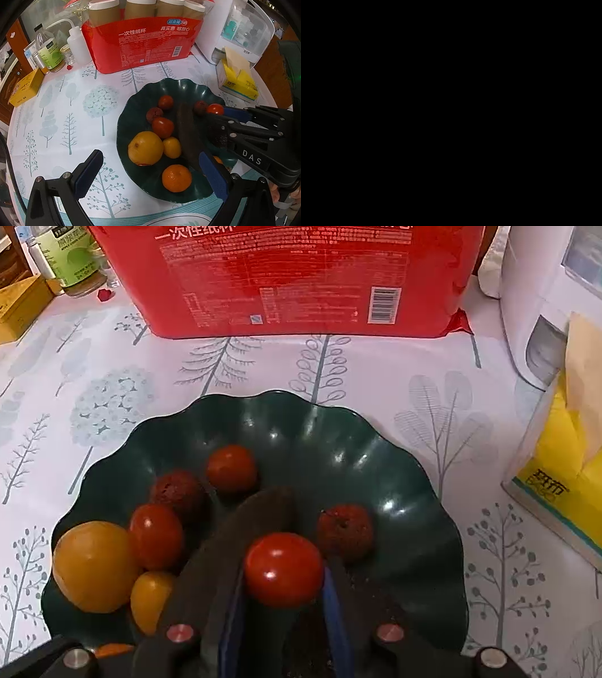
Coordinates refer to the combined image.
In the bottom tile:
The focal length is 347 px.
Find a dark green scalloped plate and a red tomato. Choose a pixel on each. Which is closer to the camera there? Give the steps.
Dark green scalloped plate: at (401, 461), depth ~ 18.3 cm
Red tomato: at (283, 570), depth ~ 10.9 cm
Comparison: 10.9 < 18.3
Answer: red tomato
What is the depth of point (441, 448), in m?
0.214
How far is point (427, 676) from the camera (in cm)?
6.1
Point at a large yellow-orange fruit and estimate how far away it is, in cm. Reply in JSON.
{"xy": [96, 566], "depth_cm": 15.2}
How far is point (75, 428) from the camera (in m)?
0.257
